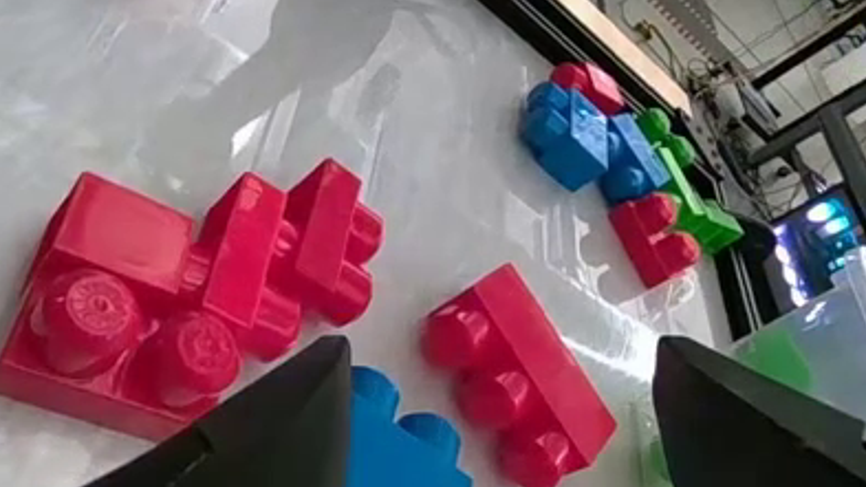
Operator: If the jaws kept going straight ahead, would they pass within 0.05 meters of the blue block at pixel (406, 483)? (Y/N)
Robot: N
Operator: Does the end effector need a leftward or rightward shift to align with the red two-stud block at pixel (153, 302)?
Robot: left
Operator: What distance along the pointing axis separates the jaws from the blue block at pixel (406, 483) (meters)?
Robot: about 0.105 meters
Operator: How far past the fingertips, in the pointing direction, is the red two-stud block at pixel (153, 302) (meters)?
Robot: about 0.107 meters
